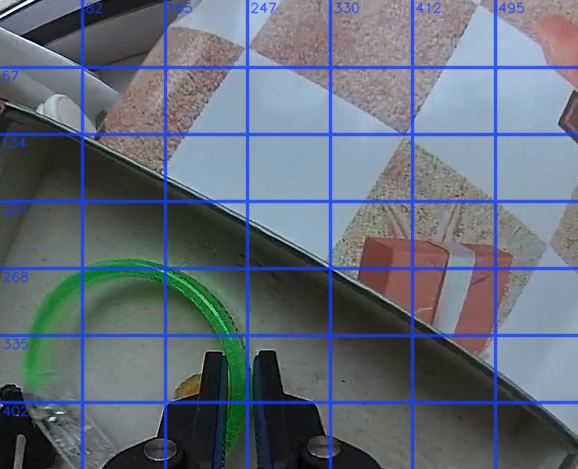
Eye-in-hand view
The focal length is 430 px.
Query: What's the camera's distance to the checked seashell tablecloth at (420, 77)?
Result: 13.7 centimeters
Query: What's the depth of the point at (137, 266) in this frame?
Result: 12.9 centimeters
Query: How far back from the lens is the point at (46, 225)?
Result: 14.7 centimeters
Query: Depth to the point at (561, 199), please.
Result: 12.9 centimeters
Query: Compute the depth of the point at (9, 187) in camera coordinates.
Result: 13.2 centimeters
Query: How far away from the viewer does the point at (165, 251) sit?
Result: 13.9 centimeters
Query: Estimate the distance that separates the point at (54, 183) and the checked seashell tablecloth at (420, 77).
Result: 14.1 centimeters
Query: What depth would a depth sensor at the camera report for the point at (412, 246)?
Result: 13.3 centimeters
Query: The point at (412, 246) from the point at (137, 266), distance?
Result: 8.8 centimeters
